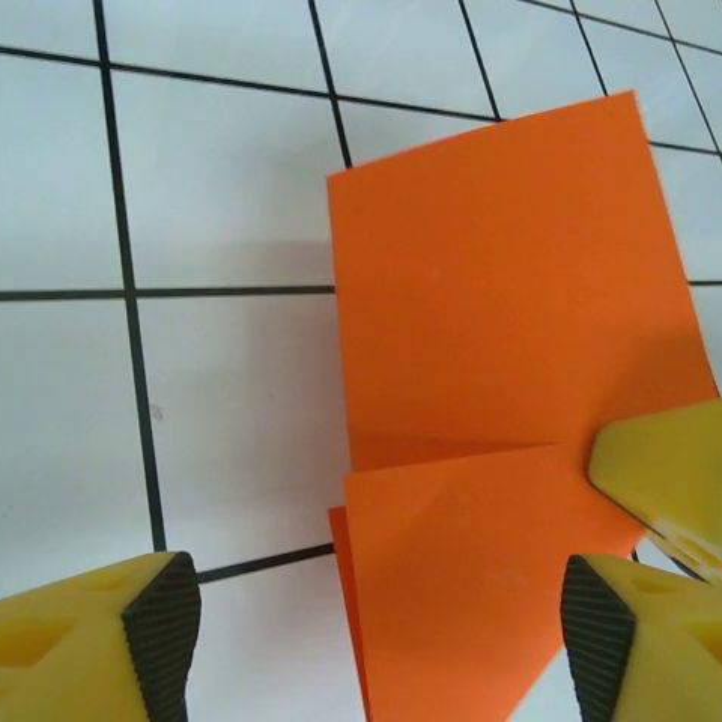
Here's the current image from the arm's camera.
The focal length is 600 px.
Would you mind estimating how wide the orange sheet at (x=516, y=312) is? In reality, the orange sheet at (x=516, y=312) is 9.3 cm wide.
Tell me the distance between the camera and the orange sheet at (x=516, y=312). Seen from the camera, the orange sheet at (x=516, y=312) lies at a depth of 16.0 cm.
